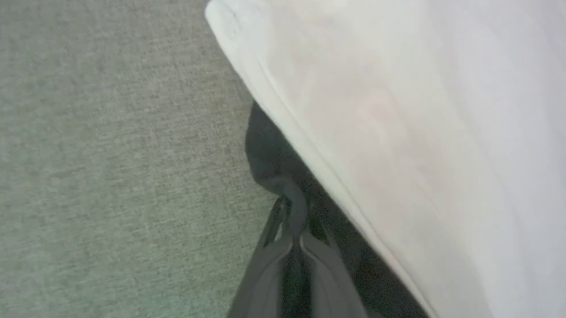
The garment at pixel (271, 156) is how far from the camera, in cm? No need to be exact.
~11 cm
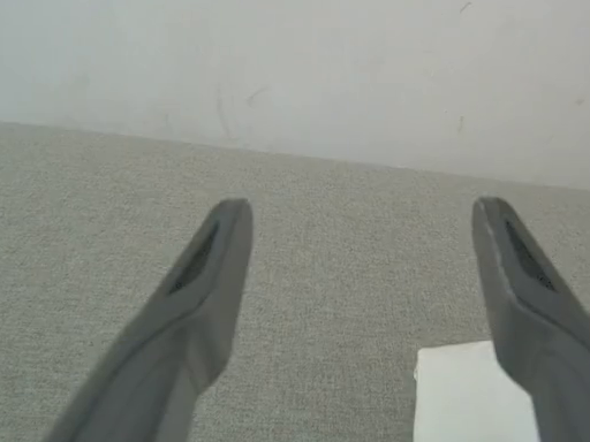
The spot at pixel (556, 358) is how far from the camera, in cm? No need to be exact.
~7 cm
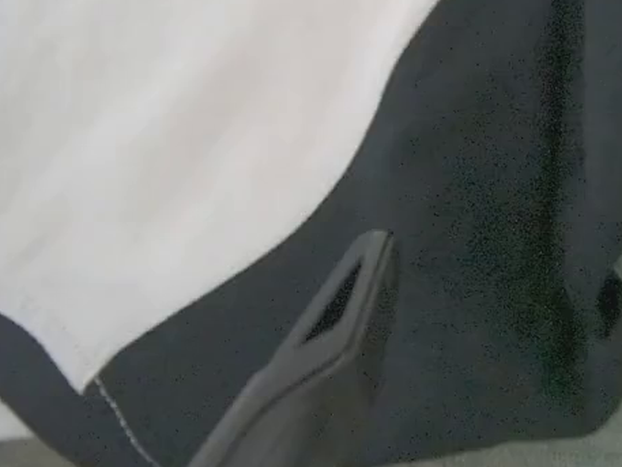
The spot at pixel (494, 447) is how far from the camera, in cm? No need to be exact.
~13 cm
